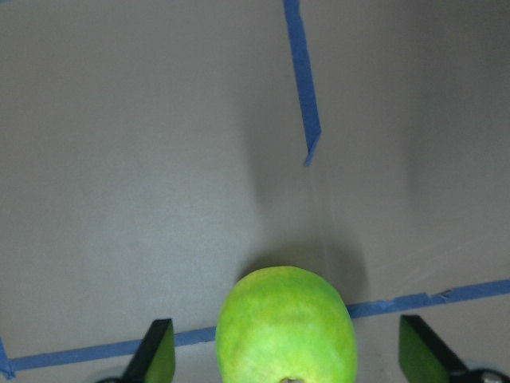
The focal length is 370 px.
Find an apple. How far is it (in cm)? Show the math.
Position in the image: (284, 330)
Endpoints: (217, 324), (351, 324)
Size in pixels = 351 − 217 = 134 px
True size ≈ 7.4 cm
Depth = focal length × true size / size in pixels = 370 × 7.4 / 134 = 20.4 cm
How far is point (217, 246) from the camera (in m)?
0.237
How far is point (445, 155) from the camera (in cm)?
22.1
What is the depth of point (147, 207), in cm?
23.6
